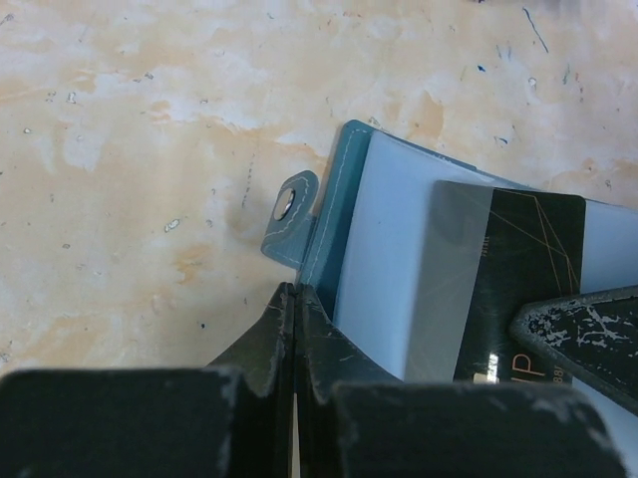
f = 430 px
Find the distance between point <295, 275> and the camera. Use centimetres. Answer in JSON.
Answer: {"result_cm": 16}
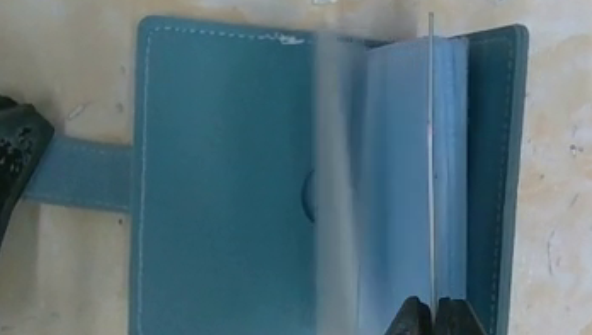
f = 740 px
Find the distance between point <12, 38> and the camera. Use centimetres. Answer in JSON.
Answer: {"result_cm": 25}
